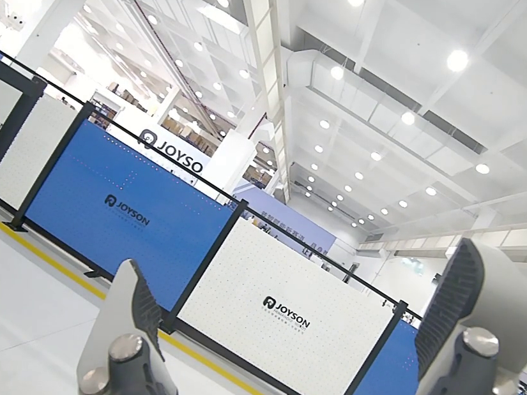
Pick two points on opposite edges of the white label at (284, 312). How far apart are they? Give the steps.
True size ≈ 135.3 cm
Edge pixels: (209, 266), (363, 361)
Size in pixels = √((363 − 209)² + (361 − 266)²) = 181 px
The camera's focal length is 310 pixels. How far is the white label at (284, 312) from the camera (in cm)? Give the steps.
Distance = focal length × true size / size in pixels = 310 × 135.3 / 181 = 231.7 cm
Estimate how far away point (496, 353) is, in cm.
7.3
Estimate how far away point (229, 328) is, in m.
2.289
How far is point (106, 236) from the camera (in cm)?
225.7
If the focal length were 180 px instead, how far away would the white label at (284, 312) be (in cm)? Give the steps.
Distance = focal length × true size / size in pixels = 180 × 135.3 / 181 = 134.6 cm
